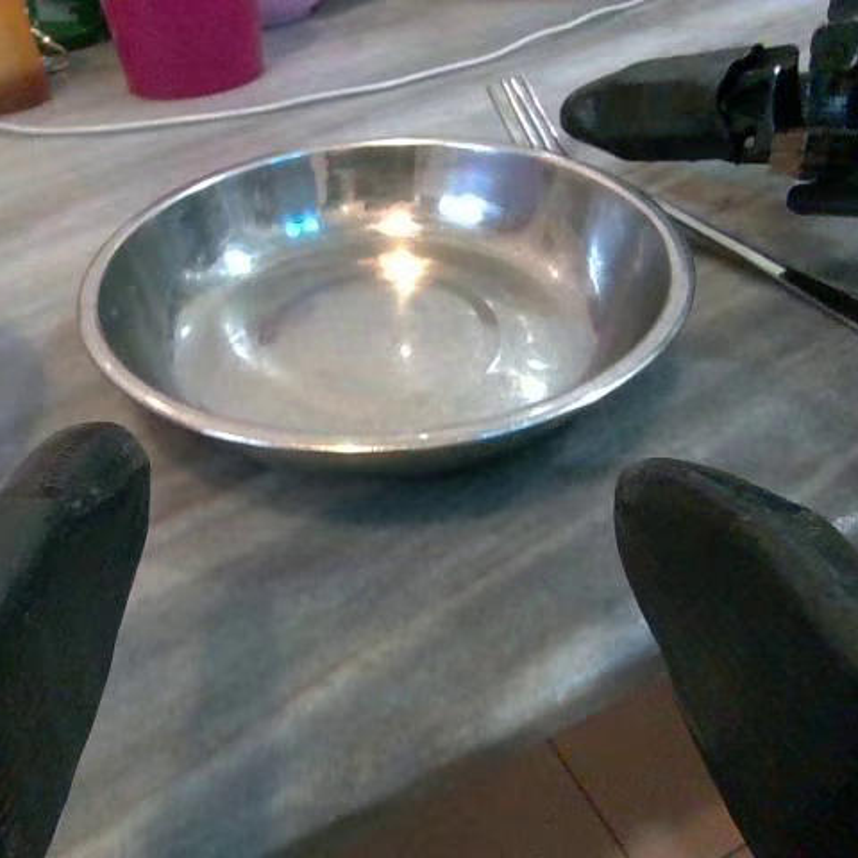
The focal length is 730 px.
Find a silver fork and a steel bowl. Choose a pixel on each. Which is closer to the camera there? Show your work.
Silver fork: at (521, 111), depth ≈ 32.8 cm
Steel bowl: at (386, 302), depth ≈ 22.0 cm
Depths: 22.0 < 32.8
Closer: steel bowl
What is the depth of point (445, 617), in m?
0.140
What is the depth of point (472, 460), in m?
0.150
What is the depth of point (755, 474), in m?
0.157
